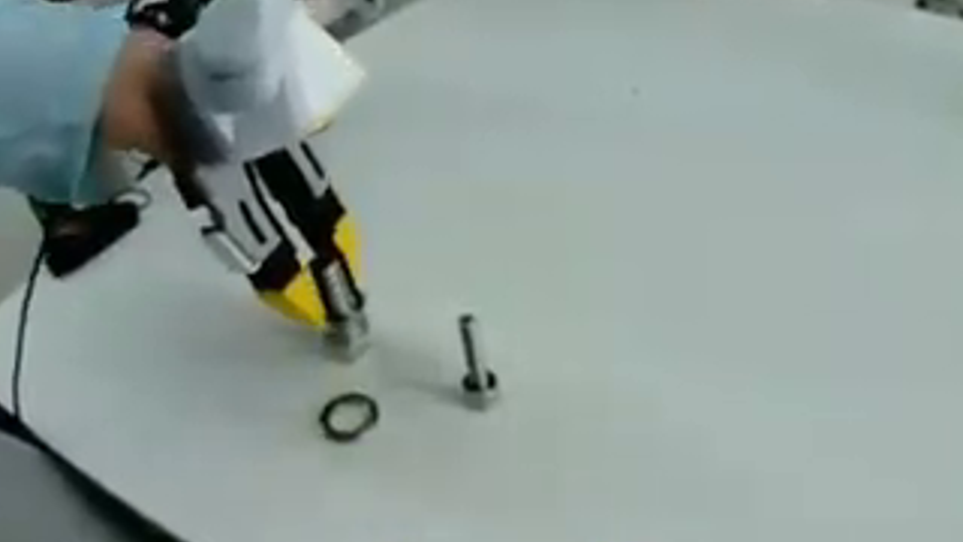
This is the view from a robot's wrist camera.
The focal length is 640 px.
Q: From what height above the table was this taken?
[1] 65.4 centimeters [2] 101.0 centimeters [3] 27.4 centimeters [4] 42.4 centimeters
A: 3
